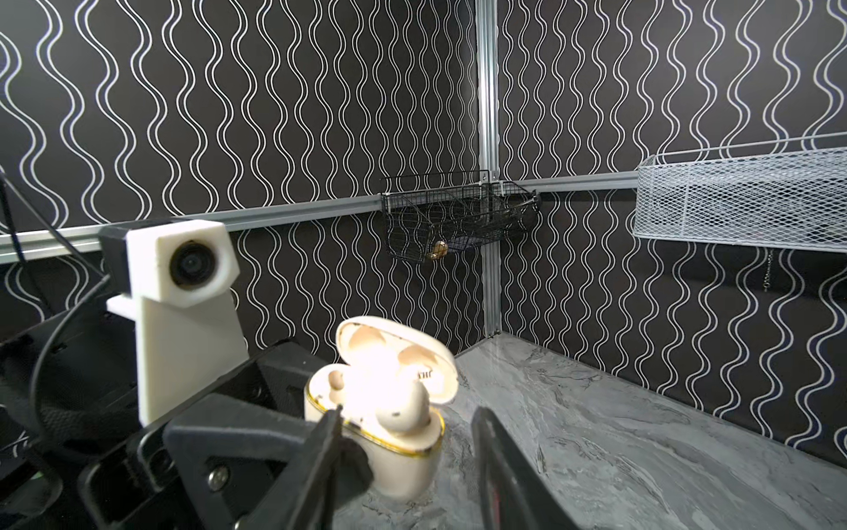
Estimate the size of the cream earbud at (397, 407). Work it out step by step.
Physical span ≈ 1.6 cm
Endpoints: (376, 407), (429, 407)
Span in the image = 429 - 376 = 53 px
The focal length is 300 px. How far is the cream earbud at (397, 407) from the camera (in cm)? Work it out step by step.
Distance from the camera = focal length * physical span / span in the image = 300 * 1.6 / 53 = 9.1 cm
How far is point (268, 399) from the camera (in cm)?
14.9
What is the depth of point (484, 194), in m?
0.814
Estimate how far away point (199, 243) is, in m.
0.129
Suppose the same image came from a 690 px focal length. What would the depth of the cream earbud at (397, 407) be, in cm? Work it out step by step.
Distance from the camera = focal length * physical span / span in the image = 690 * 1.6 / 53 = 20.8 cm
